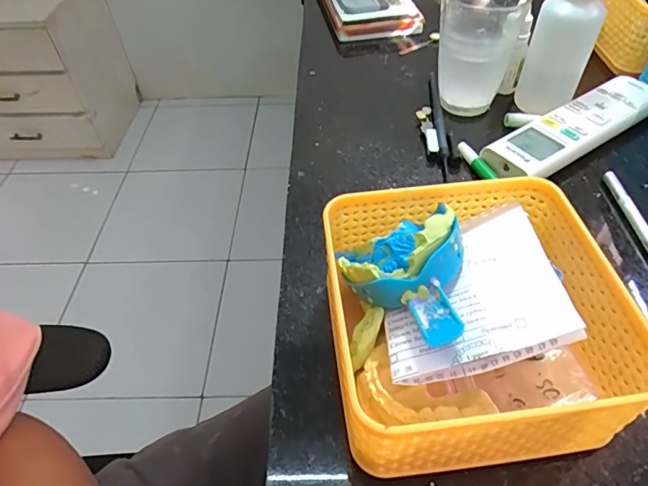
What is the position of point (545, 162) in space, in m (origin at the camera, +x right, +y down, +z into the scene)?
(0.162, -0.059, 0.336)

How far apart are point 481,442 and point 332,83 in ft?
1.202

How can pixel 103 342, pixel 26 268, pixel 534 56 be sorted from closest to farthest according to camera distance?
pixel 534 56
pixel 103 342
pixel 26 268

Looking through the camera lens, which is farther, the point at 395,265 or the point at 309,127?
the point at 309,127

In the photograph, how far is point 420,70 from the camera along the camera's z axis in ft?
1.515

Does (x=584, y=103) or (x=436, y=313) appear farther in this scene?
(x=584, y=103)

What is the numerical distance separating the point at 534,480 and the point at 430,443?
6.9 centimetres

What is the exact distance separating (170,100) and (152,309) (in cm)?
95.2

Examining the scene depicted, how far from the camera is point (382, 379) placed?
0.218 m

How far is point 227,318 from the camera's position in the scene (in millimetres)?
1473

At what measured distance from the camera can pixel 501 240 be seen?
0.242m

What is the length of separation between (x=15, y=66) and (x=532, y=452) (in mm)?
1731

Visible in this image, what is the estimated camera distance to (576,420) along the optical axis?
7.10 inches

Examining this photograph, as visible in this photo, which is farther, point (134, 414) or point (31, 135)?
point (31, 135)

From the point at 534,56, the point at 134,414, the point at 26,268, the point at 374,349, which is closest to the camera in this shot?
the point at 374,349

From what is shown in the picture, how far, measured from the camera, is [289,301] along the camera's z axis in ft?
0.936

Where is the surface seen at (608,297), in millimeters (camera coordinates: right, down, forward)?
(135, 26, 215)

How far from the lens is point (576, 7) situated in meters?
0.346

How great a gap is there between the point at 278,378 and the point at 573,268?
167 mm

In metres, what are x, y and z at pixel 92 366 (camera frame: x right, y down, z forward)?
(-0.222, 0.118, 0.450)

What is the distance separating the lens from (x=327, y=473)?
0.218 metres

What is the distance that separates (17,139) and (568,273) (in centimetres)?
184.2

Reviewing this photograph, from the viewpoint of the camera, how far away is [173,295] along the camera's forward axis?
145.7 cm
